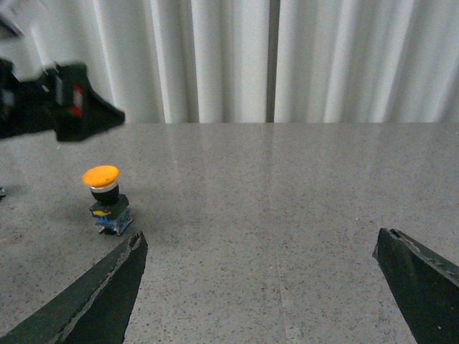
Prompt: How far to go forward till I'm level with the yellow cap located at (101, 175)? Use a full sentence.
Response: Along where the gripper points, the separation between its tips and the yellow cap located at (101, 175) is 19.2 centimetres.

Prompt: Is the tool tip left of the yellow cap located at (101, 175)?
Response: no

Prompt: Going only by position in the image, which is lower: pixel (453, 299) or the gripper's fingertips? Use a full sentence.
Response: In the image, pixel (453, 299) appears lower than the gripper's fingertips.

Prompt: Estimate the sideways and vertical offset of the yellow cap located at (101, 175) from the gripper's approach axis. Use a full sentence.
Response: The alignment correction needed for the yellow cap located at (101, 175) in the tool frame is 14.9 centimetres left and 8.6 centimetres down.

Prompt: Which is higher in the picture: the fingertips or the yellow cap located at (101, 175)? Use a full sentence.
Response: In the picture, the yellow cap located at (101, 175) appears higher than the fingertips.

